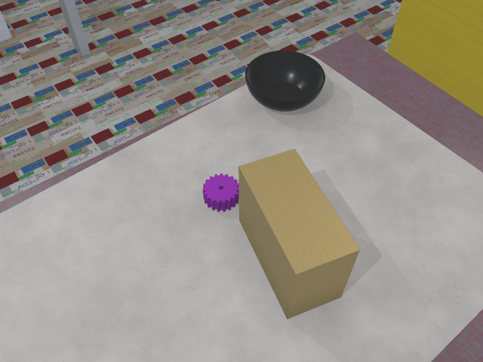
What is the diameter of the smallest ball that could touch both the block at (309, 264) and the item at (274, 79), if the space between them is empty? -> 13.8 centimetres
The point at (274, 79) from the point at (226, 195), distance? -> 23.9 centimetres
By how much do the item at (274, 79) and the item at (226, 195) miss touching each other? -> 12.6 centimetres
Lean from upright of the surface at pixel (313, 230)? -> 90°
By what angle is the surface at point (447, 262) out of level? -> 0°
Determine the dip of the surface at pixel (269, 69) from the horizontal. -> 57°
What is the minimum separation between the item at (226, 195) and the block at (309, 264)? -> 1.9 centimetres
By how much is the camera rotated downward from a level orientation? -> 52°
